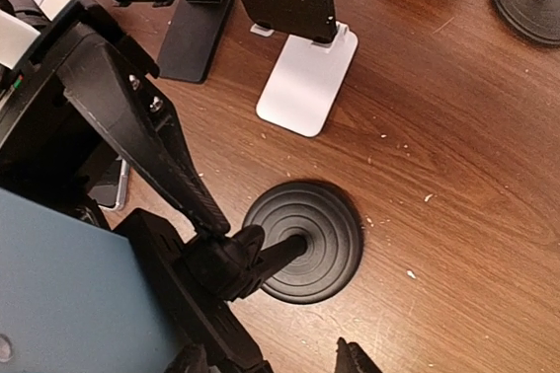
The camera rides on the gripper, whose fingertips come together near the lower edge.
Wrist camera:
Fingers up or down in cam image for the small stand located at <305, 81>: up
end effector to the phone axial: 26.6 cm
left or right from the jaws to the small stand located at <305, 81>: right
